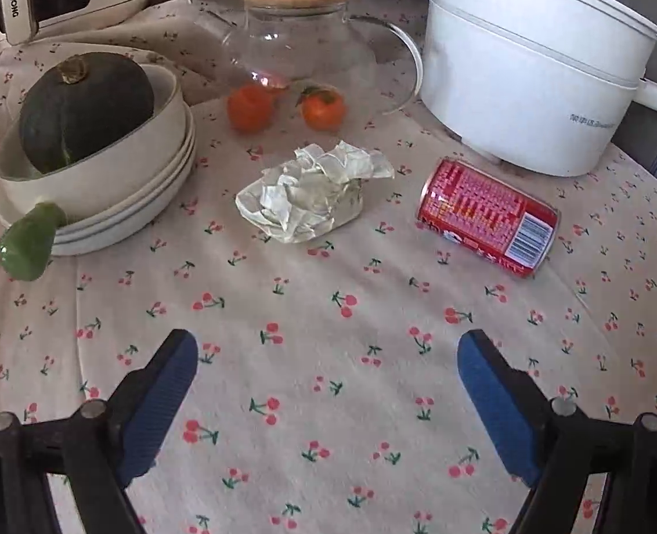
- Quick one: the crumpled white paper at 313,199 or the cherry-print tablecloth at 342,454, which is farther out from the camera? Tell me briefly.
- That's the crumpled white paper.
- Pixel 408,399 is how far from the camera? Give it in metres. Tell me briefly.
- It's about 0.165m away.
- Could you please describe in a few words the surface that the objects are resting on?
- A pale cloth with a cherry print
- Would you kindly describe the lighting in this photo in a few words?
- Soft, fairly even lighting
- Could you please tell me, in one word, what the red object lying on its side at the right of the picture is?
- Can
